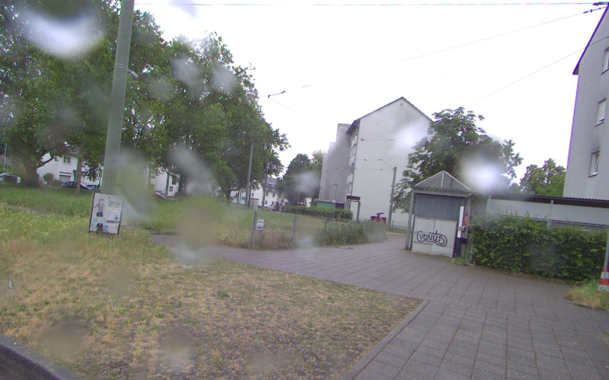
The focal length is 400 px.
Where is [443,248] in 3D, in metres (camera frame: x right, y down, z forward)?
(5.38, 2.22, 15.69)

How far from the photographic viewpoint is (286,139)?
1916 inches

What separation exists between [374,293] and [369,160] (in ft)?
162

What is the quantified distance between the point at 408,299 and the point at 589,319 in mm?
3121

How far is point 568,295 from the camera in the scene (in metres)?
8.94

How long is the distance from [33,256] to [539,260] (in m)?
12.8

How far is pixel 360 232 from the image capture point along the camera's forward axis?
19.8 meters

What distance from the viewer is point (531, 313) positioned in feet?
23.2

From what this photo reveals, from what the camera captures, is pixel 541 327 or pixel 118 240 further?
pixel 118 240

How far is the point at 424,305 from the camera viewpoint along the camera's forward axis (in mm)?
6775

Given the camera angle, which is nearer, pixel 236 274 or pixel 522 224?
pixel 236 274

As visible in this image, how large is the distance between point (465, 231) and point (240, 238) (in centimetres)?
738

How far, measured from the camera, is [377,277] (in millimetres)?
8991

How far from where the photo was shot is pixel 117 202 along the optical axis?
896 centimetres

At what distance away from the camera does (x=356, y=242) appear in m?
18.8

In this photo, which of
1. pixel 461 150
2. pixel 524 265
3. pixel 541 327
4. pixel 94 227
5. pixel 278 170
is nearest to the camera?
pixel 541 327

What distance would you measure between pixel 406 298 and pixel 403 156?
1980 inches

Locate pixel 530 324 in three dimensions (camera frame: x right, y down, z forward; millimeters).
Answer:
(3490, 2014, 6249)

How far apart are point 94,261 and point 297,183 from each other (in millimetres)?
69558

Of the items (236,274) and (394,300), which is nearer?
(394,300)

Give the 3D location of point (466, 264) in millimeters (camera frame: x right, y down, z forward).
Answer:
(5133, 2282, 12852)

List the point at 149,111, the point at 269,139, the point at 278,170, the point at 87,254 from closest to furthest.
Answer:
the point at 87,254 → the point at 149,111 → the point at 269,139 → the point at 278,170

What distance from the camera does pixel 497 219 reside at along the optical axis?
12.8 m
